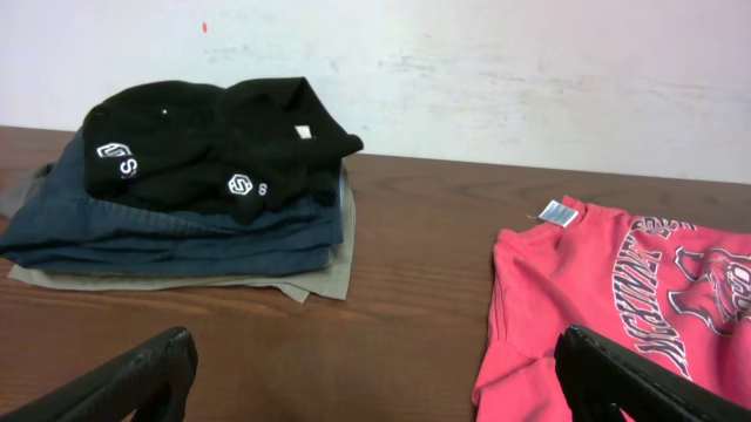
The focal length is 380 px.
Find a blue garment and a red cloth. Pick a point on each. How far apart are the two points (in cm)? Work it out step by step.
Blue garment: pixel (74, 232), depth ≈ 28.2 cm
Red cloth: pixel (642, 277), depth ≈ 39.6 cm
Difference in the image plane ≈ 50.8 cm
Depth difference = 39.6 − 28.2 = 11.4 cm
Total distance = √(difference in the image plane² + depth difference²) = √(50.8² + 11.4²) = 52.1 cm
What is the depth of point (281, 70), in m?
0.543
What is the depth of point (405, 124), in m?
0.594
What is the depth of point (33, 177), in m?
0.423
